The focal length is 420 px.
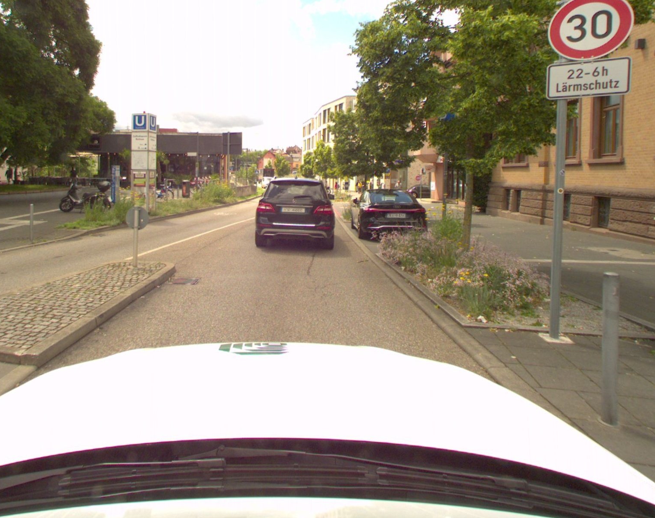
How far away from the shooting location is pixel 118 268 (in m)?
6.51

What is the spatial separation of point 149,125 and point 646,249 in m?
15.3

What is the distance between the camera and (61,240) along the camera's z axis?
32.5ft

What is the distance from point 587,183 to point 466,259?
36.0 feet

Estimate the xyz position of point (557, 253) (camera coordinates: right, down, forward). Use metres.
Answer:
(4.75, -0.21, 10.15)

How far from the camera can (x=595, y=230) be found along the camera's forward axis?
14.4 meters

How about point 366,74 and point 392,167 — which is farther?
point 392,167

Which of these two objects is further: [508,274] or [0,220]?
[0,220]

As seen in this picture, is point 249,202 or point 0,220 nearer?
point 0,220

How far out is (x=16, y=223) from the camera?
11.6m

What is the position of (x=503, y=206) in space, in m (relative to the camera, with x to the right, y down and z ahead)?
(7.70, -2.51, 20.66)

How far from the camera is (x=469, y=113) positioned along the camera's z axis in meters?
6.25

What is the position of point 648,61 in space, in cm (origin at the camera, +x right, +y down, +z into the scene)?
(808, -509, 1182)

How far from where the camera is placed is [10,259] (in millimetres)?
7543

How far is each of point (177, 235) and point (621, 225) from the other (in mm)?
12337

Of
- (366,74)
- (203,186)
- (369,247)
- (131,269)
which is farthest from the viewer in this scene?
(203,186)

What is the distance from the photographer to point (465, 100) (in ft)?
18.0

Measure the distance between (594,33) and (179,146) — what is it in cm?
3228

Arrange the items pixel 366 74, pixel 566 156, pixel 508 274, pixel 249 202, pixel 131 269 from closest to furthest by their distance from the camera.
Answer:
pixel 508 274
pixel 131 269
pixel 366 74
pixel 566 156
pixel 249 202

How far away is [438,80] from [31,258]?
27.3 feet

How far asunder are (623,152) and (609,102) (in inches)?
78.6

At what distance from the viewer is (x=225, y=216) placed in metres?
17.9

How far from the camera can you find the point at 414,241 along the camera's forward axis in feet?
27.7
